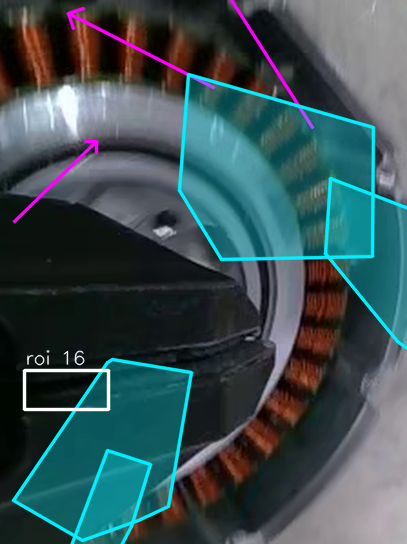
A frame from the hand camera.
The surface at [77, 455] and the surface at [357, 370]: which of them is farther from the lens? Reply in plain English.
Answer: The farther one is the surface at [357, 370].
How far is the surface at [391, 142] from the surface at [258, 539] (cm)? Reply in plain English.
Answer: Just about 8 cm.
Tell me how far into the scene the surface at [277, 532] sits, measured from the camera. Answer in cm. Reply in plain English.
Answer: Close to 12 cm.
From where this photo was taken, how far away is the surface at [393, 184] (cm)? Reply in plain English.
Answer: Looks like 11 cm.
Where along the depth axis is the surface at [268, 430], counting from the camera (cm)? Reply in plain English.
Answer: The camera is 12 cm from the surface at [268, 430].
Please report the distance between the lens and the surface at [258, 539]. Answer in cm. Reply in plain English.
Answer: I'd say 12 cm.
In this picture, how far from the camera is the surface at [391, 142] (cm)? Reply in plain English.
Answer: 14 cm or so.
